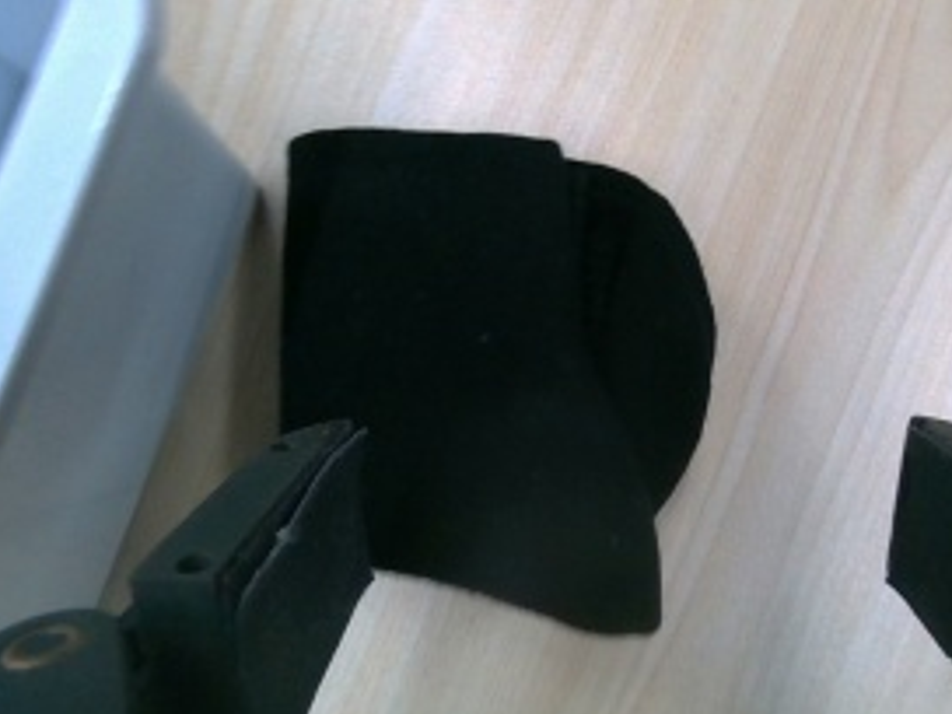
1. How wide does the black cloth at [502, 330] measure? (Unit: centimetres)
around 9.6 cm
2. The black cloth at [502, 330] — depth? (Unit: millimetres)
around 171 mm
